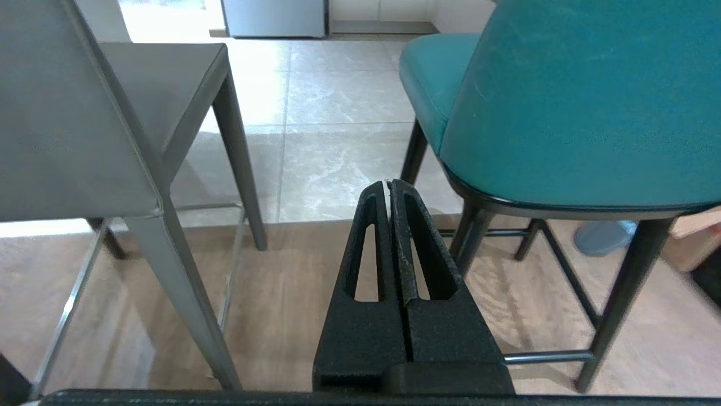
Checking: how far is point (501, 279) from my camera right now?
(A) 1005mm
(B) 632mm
(A) 1005mm
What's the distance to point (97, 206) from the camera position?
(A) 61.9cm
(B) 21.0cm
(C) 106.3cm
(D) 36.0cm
(D) 36.0cm
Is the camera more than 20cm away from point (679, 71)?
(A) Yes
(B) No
(A) Yes
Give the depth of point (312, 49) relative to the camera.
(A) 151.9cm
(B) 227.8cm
(B) 227.8cm
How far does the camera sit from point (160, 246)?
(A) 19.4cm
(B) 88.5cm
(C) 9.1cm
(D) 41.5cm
(D) 41.5cm
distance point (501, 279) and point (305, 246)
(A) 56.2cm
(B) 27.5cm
(A) 56.2cm
